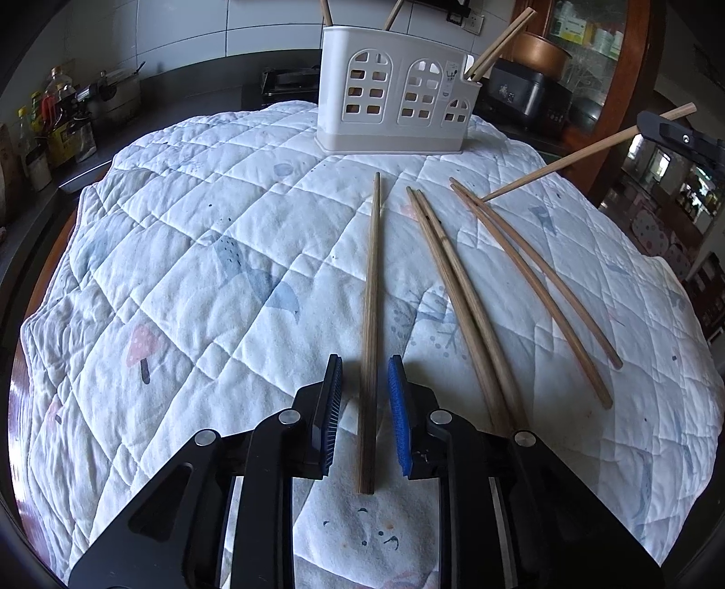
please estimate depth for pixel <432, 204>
9.0 inches.

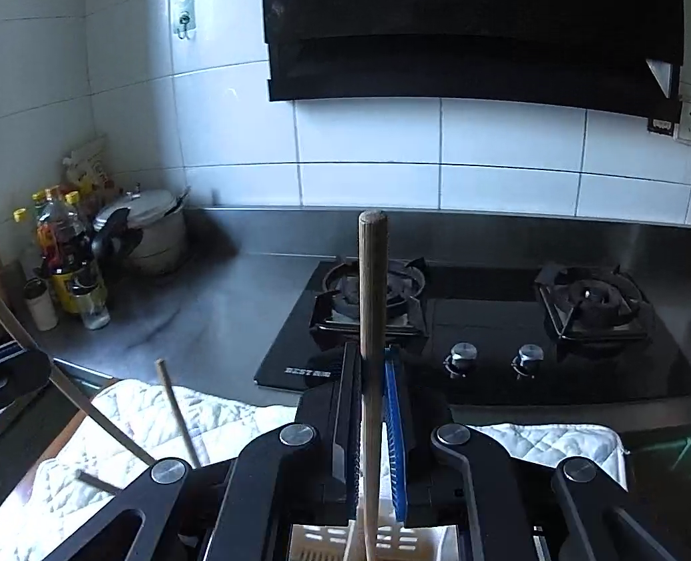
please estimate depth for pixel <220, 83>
34.4 inches.

